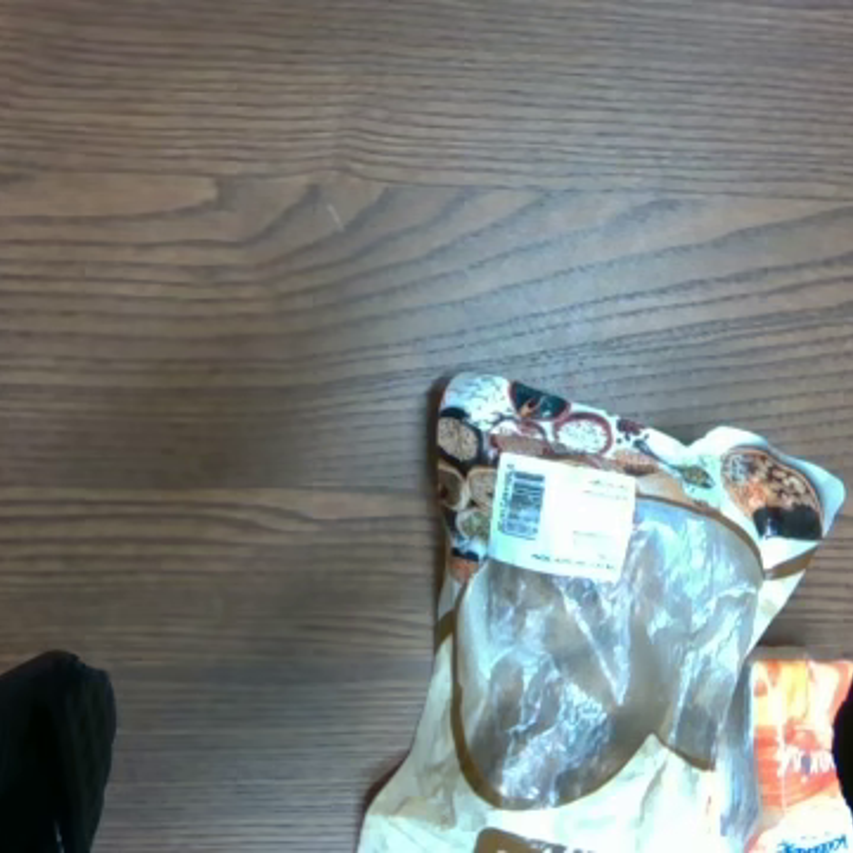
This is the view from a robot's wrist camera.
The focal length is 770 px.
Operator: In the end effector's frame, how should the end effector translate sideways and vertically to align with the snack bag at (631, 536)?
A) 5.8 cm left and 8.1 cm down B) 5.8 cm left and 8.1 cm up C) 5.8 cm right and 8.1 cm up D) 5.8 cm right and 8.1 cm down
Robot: D)
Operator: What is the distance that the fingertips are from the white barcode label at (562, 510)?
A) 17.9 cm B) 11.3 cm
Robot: A)
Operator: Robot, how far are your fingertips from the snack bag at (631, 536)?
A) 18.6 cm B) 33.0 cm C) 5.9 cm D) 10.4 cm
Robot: A)
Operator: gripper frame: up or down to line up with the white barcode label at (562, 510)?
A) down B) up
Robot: A)
